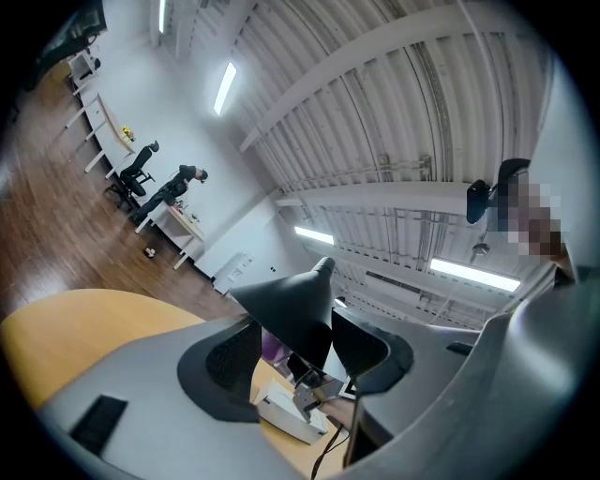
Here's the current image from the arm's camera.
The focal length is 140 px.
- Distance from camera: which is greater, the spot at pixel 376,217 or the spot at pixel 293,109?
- the spot at pixel 376,217
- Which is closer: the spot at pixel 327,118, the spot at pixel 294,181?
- the spot at pixel 327,118
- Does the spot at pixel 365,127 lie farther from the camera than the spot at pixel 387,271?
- no
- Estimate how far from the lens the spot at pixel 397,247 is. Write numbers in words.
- two hundred thirty-five centimetres
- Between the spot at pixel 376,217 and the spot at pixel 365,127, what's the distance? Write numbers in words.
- one hundred forty-three centimetres
